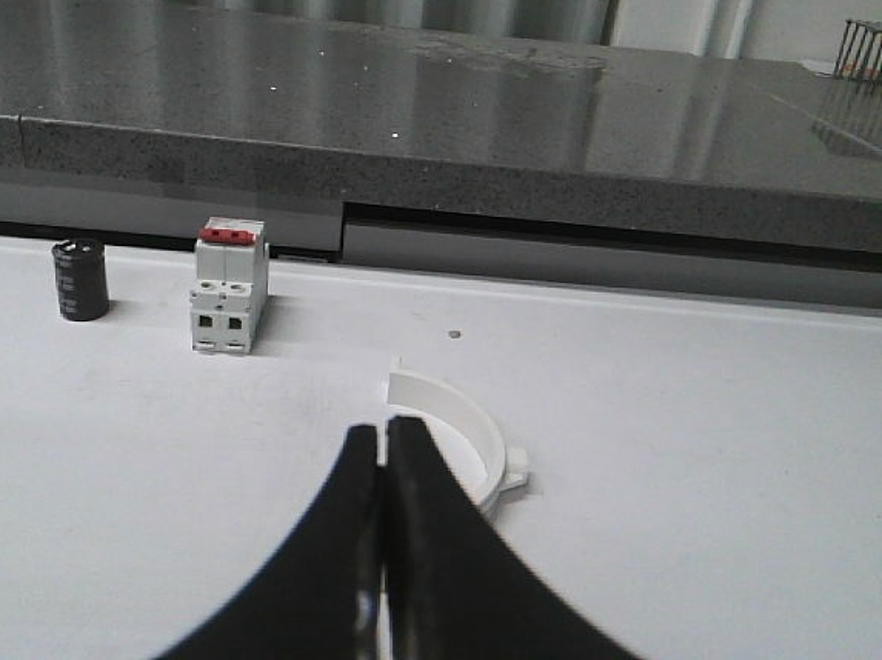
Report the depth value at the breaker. The distance between the lens and the breaker is 45.3 cm.
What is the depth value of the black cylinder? The camera sees the black cylinder at a depth of 46.4 cm.
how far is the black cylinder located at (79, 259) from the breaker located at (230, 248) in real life The distance from the breaker located at (230, 248) to the black cylinder located at (79, 259) is 9.4 cm.
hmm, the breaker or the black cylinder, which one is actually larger Comparing the breaker and the black cylinder, the one that measures more along its longest axis is the breaker.
